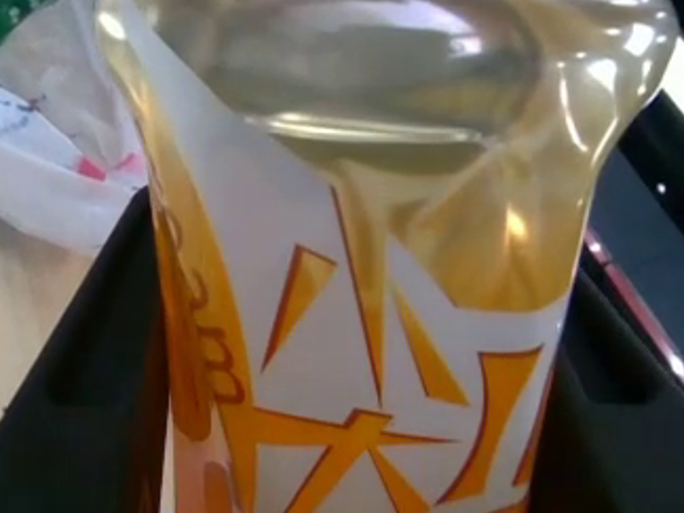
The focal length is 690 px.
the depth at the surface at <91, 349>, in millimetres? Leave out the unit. 85
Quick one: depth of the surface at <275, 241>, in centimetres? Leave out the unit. 7.6
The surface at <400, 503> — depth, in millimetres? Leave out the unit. 89
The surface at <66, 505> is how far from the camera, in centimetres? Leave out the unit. 6.6
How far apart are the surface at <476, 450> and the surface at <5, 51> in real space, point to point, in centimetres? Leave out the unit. 42.5
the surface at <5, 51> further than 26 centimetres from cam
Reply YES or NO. YES
